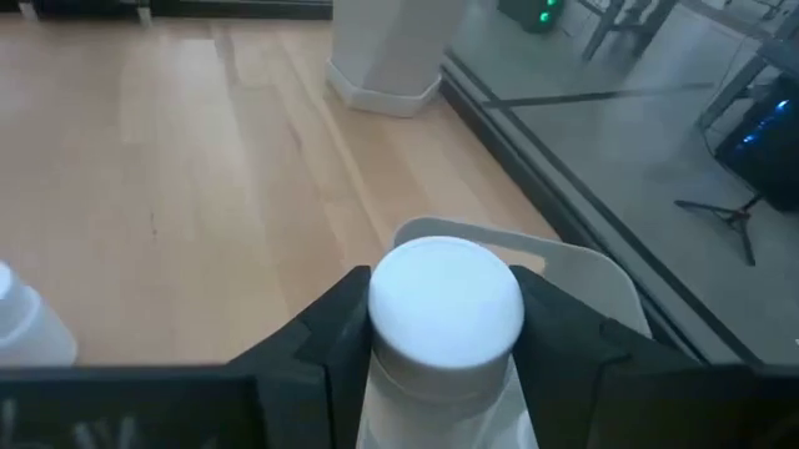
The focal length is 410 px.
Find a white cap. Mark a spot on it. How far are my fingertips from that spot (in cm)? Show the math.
Where the fingertips would meet: at (437, 293), depth ≈ 10.9 cm
White cap: at (445, 293), depth ≈ 9.6 cm
Forward = object depth - fingertip depth = 9.6 - 10.9 = -1.3 cm
Right of the fingertips ≈ 0.1 cm
Down from the fingertips ≈ -0.2 cm
Total distance = √(forward² + right² + down²) = √((-1.3)² + 0.1² + (-0.2)²) = 1.3 cm
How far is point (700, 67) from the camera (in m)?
3.23
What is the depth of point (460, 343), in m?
0.09
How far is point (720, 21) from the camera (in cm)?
319.9
